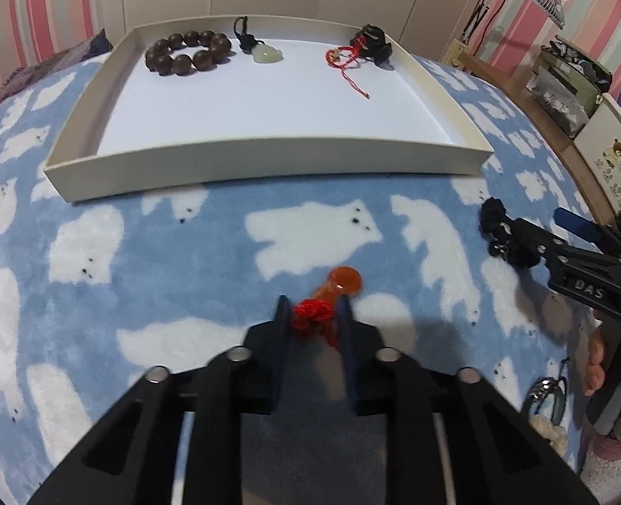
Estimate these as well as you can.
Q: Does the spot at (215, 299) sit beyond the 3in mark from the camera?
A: Yes.
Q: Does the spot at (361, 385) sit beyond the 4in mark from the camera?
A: No.
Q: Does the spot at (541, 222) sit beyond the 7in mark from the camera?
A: Yes.
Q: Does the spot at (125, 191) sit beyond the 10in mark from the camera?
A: No.
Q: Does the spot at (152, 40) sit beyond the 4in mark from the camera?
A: Yes.
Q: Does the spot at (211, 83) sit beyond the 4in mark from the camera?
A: Yes.
